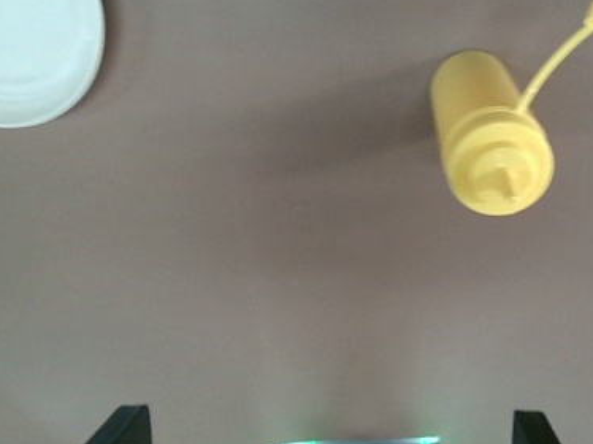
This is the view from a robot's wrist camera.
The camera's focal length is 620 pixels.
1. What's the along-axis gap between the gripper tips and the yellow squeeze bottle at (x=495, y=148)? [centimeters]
19.7
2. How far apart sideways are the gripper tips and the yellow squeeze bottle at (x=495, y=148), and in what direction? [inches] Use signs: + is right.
+3.1
